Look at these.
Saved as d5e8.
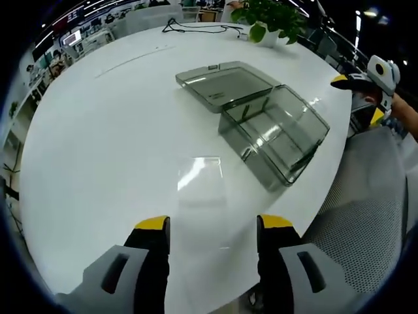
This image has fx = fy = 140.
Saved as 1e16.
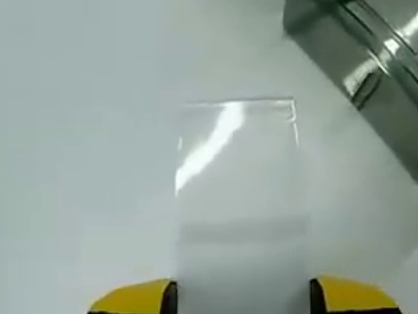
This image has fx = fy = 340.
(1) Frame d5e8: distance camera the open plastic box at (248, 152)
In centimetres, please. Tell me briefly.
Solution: 15.1cm or so.
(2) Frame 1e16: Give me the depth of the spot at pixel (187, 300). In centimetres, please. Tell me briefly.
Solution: Close to 12.5cm.
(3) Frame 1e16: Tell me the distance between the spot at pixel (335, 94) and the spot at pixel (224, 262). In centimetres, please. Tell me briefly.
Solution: roughly 8.8cm
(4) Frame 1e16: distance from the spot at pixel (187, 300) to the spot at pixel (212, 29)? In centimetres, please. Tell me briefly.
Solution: ~12.5cm
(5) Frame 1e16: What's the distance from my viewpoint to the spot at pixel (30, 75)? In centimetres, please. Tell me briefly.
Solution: The depth is 16.0cm.
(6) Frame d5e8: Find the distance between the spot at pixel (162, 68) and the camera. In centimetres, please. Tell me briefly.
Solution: Maybe 26.2cm.
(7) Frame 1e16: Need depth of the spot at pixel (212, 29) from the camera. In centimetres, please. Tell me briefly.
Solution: About 15.7cm.
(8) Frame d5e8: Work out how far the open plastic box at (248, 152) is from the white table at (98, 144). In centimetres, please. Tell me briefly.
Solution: I'd say 21.6cm.
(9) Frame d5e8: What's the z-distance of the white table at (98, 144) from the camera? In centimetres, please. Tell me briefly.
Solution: Looks like 15.9cm.
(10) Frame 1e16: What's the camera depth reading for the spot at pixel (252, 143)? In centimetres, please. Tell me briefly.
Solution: Around 14.0cm.
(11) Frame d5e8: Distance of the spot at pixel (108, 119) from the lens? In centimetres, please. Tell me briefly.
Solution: Estimated at 18.1cm.
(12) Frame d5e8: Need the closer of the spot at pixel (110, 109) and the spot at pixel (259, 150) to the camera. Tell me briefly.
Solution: That's the spot at pixel (259, 150).
